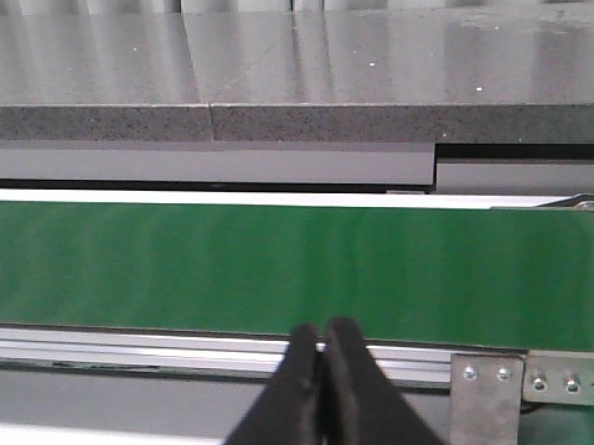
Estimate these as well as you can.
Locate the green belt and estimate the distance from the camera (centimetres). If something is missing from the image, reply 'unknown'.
(274, 272), 36 centimeters
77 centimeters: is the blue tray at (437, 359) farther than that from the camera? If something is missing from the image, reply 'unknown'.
unknown
